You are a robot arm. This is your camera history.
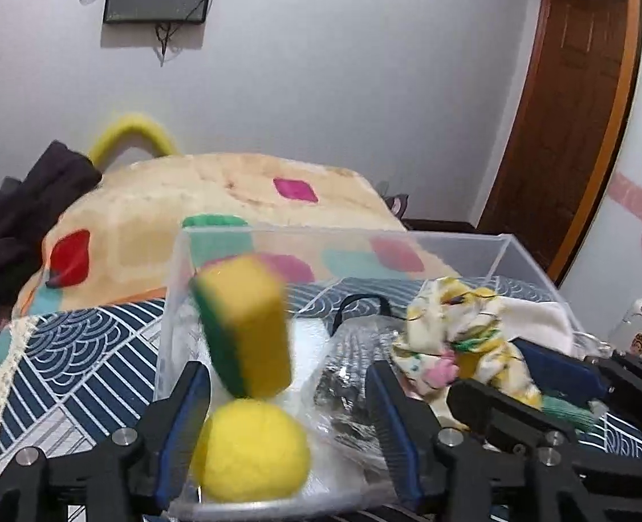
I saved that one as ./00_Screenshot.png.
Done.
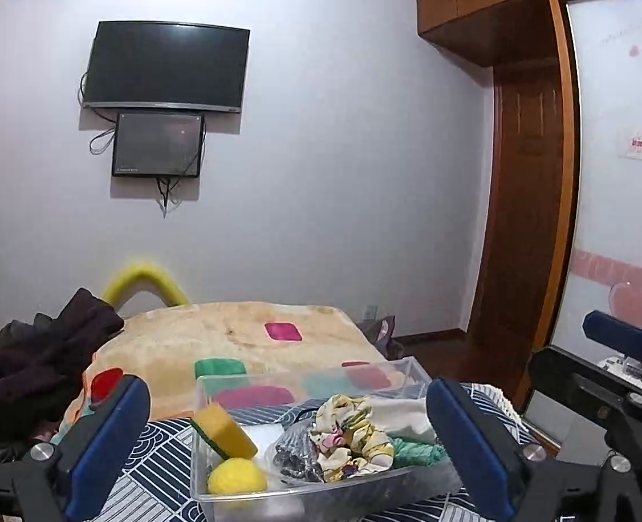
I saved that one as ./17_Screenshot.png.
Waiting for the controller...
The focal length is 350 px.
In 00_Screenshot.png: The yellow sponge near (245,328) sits 126 mm from the camera.
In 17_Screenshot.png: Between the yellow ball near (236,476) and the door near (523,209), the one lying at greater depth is the door.
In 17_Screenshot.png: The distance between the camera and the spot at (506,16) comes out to 1346 mm.
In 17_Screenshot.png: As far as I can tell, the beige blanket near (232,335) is 823 mm from the camera.
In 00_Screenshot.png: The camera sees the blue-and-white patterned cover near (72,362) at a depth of 181 mm.
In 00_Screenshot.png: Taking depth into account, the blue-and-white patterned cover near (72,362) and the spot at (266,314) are 158 mm apart.
